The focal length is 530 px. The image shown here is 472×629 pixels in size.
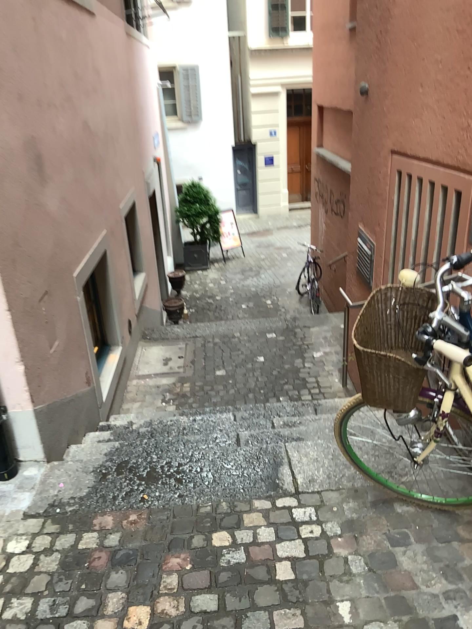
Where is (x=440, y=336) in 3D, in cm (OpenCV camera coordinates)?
(64, 9, 165)

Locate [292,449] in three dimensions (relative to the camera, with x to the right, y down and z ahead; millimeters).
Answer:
(307, 757, 2799)

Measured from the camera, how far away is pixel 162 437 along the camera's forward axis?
3.12m

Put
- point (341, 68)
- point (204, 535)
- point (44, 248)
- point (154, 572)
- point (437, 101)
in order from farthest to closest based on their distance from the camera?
point (341, 68) > point (44, 248) > point (437, 101) > point (204, 535) > point (154, 572)

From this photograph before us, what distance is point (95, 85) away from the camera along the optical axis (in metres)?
4.54

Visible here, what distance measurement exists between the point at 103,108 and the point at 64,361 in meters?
2.75

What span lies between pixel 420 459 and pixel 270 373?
2.96 metres

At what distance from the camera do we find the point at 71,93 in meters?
3.70

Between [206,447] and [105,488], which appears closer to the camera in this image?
[105,488]

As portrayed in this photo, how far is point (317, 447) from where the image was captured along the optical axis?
2.85 m

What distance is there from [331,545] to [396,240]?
6.59ft

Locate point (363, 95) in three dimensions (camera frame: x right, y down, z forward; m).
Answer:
(0.97, -1.60, 3.96)

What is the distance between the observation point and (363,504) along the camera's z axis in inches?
91.0

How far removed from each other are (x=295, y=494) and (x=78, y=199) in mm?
2545

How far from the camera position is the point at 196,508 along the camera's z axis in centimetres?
235

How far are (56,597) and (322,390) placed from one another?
301 centimetres

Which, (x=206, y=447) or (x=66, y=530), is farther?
(x=206, y=447)

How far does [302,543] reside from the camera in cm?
212

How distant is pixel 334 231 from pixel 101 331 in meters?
2.24

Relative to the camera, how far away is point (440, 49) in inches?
103

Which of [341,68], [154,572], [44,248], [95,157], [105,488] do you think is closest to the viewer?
[154,572]

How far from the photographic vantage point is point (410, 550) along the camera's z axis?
6.70 feet

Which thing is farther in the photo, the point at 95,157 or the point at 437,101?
the point at 95,157
